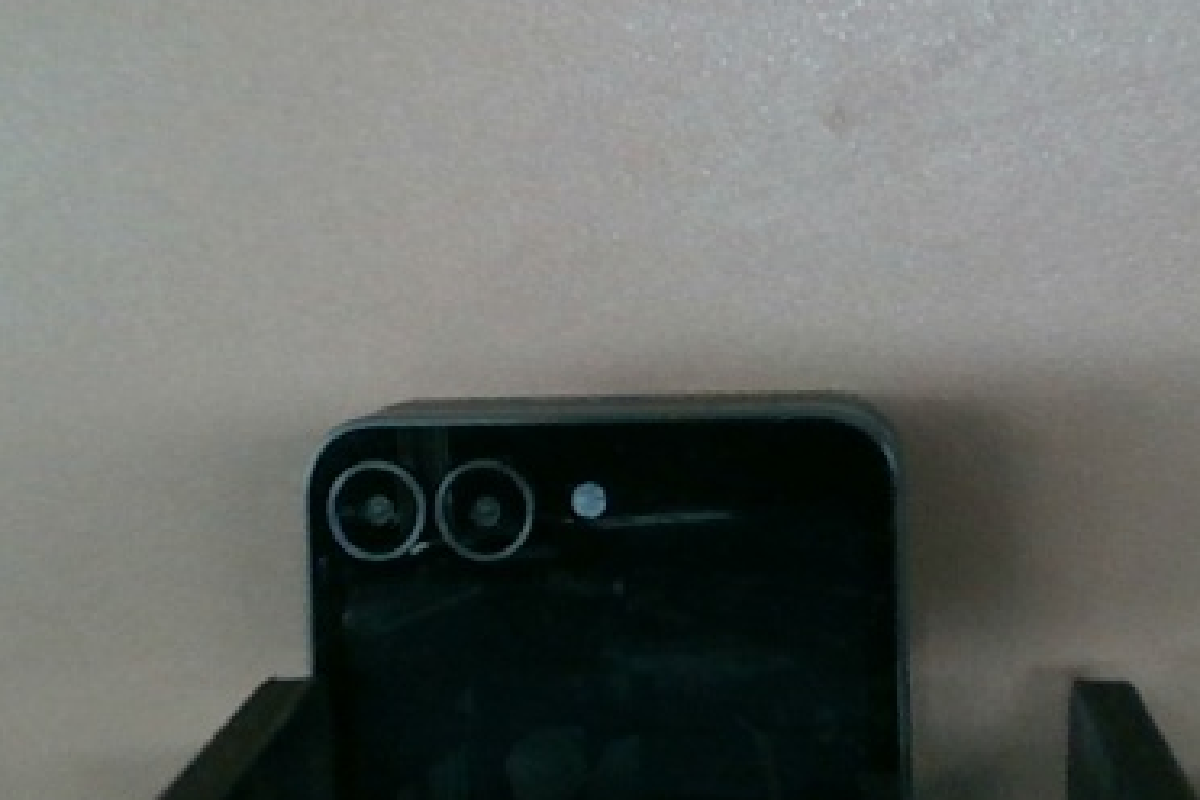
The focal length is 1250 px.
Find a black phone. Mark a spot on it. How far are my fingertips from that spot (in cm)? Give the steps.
Where the fingertips would meet: at (699, 709), depth ≈ 16.4 cm
Black phone: at (614, 617), depth ≈ 14.3 cm
Ahead = object depth − fingertip depth = 14.3 − 16.4 = -2.1 cm
Right of the fingertips ≈ -0.8 cm
Down from the fingertips ≈ -1.8 cm
Distance = √(ahead² + right² + down²) = √((-2.1)² + (-0.8)² + (-1.8)²) = 2.9 cm
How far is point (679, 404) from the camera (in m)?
0.148
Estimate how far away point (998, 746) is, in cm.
15.7
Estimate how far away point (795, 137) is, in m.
0.157
